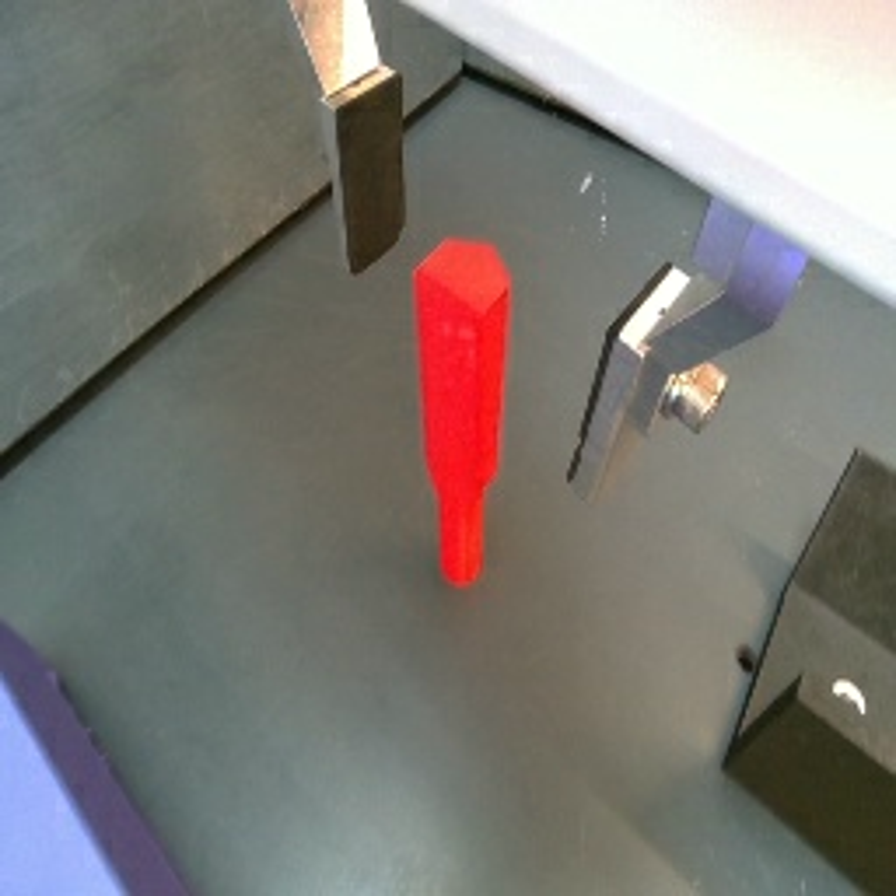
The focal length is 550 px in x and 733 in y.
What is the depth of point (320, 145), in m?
0.32
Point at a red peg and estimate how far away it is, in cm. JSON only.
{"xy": [463, 295], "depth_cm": 12.3}
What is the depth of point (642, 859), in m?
0.16
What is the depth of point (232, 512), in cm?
22.0
